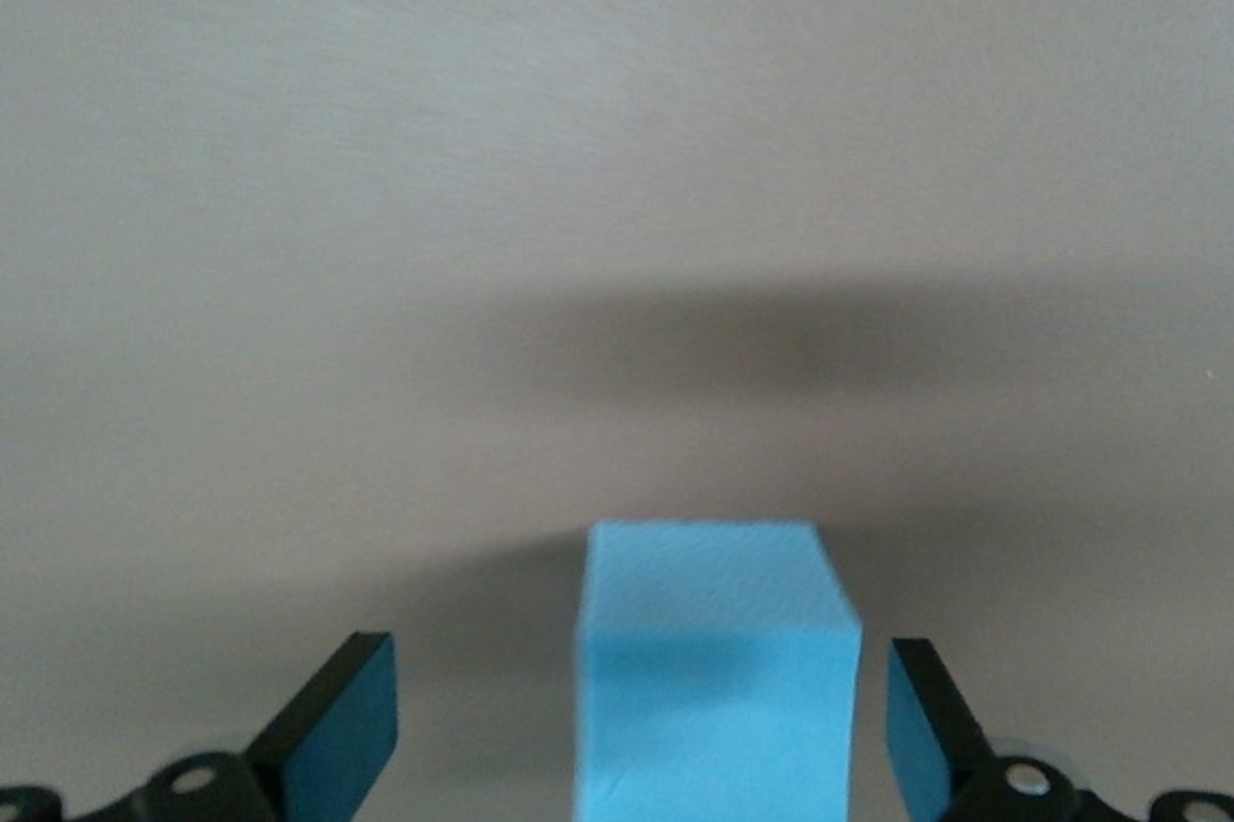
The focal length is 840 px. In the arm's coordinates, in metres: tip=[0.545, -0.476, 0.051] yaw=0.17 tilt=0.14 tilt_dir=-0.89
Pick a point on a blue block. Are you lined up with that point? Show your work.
Blue block: pixel (710, 676)
Going straight down, the gripper lands at: (644, 653)
Error right in the image ≈ 0.013 m
Error up in the image ≈ -0.003 m
Image right, in the arm's axes = (cos(yaw), sin(yaw)) = (cos(0.17), sin(0.17)) = (0.986, 0.169)
Image up, in the arm's axes = (-sin(yaw), cos(yaw)) = (-0.169, 0.986)
Move = error right * image right + error up * image up = 0.013 * (0.986, 0.169) + (-0.003) * (-0.169, 0.986) = (0.013, -0.001) m
Target = tip + move = (0.545, -0.476) + (0.013, -0.001) = (0.558, -0.477) m
Length of the move = sqrt(0.013^2 + (-0.001)^2) = 0.013 m
Lined up (within 0.02 m)? 0.013 < 0.02, so yes
